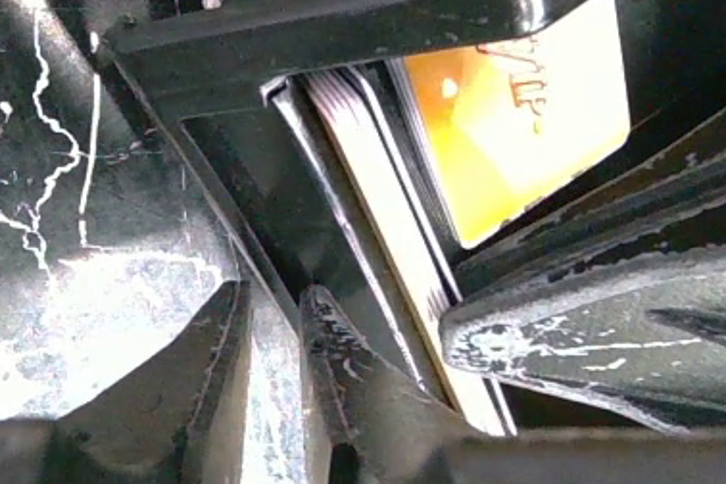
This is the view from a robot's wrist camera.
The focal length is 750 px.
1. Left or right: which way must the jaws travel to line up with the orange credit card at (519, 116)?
right
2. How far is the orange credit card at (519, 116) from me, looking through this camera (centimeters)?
17.7 cm
